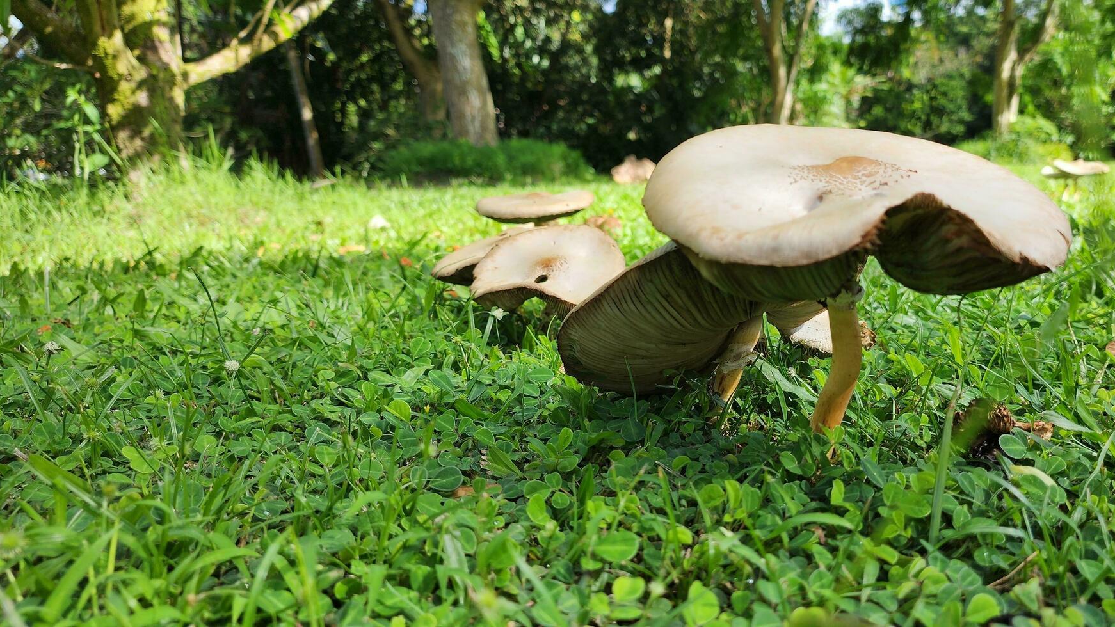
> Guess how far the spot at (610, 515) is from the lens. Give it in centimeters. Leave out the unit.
32.7
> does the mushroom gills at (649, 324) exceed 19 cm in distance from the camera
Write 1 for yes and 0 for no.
1
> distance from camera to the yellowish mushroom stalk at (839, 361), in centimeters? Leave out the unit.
35.9
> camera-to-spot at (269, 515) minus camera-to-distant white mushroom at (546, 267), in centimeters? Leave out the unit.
-22.4
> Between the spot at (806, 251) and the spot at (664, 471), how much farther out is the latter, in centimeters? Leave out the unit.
10.4
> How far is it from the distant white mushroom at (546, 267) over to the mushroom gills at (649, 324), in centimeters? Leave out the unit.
20.8
